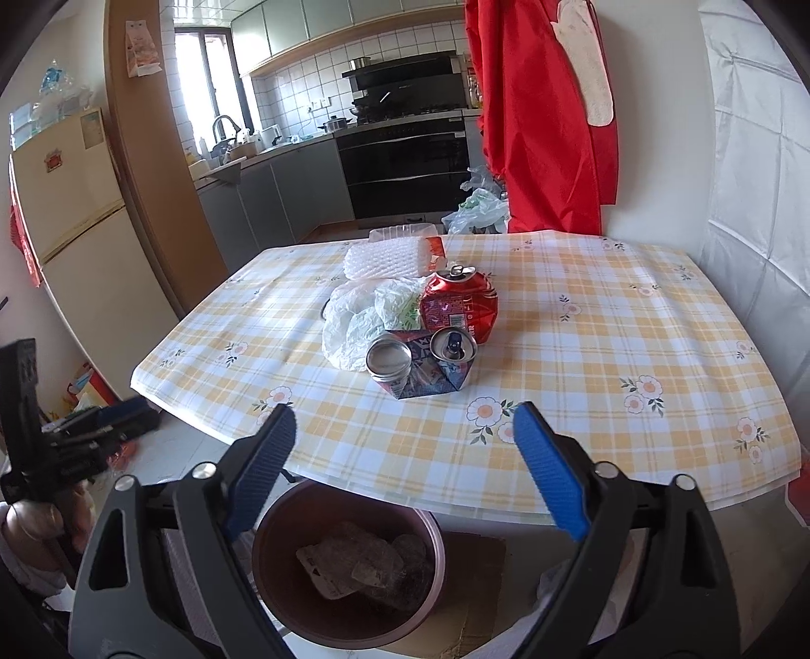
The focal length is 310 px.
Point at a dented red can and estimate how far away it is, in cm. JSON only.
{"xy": [459, 296], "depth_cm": 38.3}
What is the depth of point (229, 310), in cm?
62.7
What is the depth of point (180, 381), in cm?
45.1
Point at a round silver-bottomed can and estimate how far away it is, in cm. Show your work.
Pixel: (451, 344)
Edge pixels: (431, 341), (477, 348)
Size in the image = sqrt((477 - 431)**2 + (348 - 341)**2) = 47 px
Physical size ~ 5.5 cm
Depth = focal length * physical size / size in the image = 310 * 5.5 / 47 = 36.3 cm
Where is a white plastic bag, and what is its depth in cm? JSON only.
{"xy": [361, 309], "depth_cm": 42.9}
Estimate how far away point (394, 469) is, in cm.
28.8
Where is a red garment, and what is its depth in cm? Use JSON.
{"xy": [538, 143], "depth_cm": 50.6}
